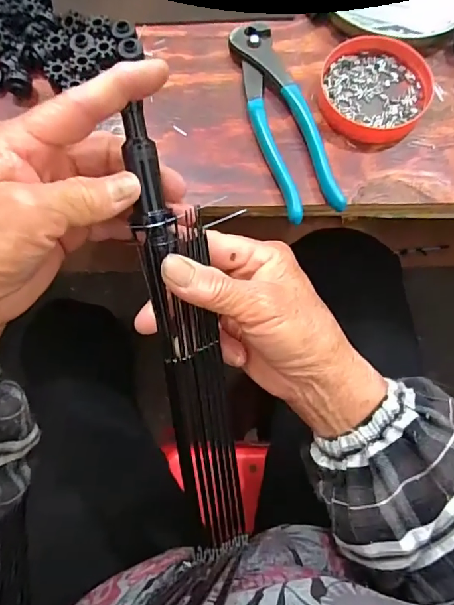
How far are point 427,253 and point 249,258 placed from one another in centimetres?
105.9

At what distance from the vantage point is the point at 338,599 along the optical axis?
23.3 centimetres

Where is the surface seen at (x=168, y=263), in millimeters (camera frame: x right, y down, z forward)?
(-31, -21, 238)

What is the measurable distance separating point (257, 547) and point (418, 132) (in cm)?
33.1

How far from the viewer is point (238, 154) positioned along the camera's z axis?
12.79 inches

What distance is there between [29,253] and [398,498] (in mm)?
221

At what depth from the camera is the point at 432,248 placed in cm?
118.8

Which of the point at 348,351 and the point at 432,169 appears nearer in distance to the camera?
the point at 348,351

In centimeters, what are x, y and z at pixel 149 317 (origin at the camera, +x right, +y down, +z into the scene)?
(-4.5, 0.9, 25.8)

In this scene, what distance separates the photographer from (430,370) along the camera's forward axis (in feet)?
3.655

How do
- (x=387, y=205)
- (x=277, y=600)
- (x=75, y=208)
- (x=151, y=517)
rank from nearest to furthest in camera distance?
(x=75, y=208)
(x=277, y=600)
(x=387, y=205)
(x=151, y=517)

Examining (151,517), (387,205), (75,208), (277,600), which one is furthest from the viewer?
(151,517)

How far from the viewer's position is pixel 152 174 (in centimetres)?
23.8

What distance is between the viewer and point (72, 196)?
0.206 meters

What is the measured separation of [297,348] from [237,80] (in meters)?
0.221

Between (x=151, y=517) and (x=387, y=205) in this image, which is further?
(x=151, y=517)

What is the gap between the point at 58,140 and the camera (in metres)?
0.212

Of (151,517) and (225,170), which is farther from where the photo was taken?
(151,517)

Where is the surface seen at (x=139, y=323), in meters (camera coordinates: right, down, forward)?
(-0.050, 0.012, 0.258)

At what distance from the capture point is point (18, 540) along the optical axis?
1.419 ft

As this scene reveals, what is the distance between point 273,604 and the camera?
0.232 m

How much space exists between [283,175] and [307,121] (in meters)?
0.048

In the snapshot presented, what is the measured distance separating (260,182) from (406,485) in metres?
0.212
